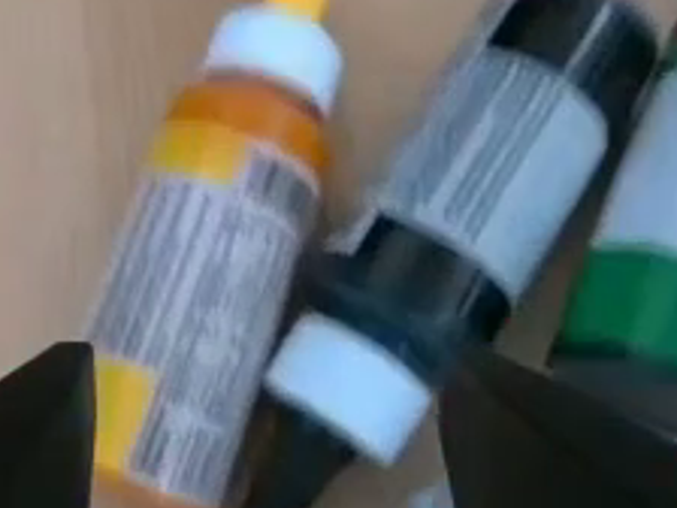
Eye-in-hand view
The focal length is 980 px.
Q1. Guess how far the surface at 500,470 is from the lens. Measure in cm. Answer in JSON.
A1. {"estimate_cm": 9.4}

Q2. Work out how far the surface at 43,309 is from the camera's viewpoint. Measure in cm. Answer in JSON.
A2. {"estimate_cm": 20.5}

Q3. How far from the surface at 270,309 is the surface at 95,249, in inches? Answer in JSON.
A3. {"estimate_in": 2.1}

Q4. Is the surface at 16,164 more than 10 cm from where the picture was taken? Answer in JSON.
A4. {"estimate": true}

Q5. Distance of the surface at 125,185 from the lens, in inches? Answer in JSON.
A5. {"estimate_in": 8.5}

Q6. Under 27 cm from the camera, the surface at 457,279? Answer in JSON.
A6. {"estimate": true}

